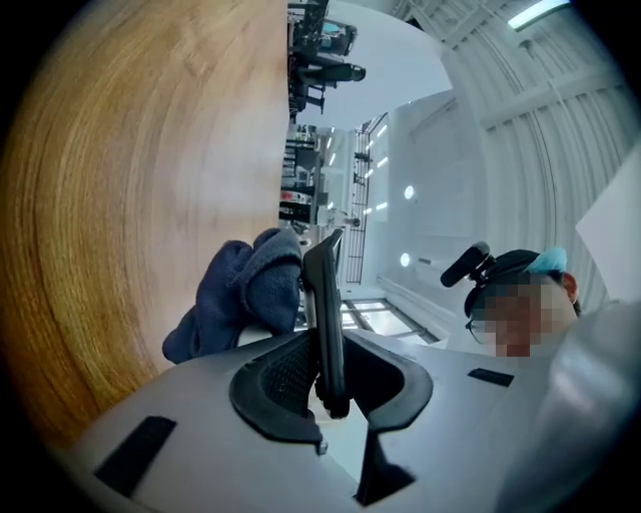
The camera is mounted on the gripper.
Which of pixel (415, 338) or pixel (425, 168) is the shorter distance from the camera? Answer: pixel (415, 338)
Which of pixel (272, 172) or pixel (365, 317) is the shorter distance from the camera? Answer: pixel (272, 172)
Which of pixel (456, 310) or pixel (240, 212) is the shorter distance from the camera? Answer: pixel (240, 212)
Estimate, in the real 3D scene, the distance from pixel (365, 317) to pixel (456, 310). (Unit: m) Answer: 2.87
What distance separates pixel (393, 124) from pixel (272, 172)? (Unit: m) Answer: 8.55
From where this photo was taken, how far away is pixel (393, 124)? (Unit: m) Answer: 5.59
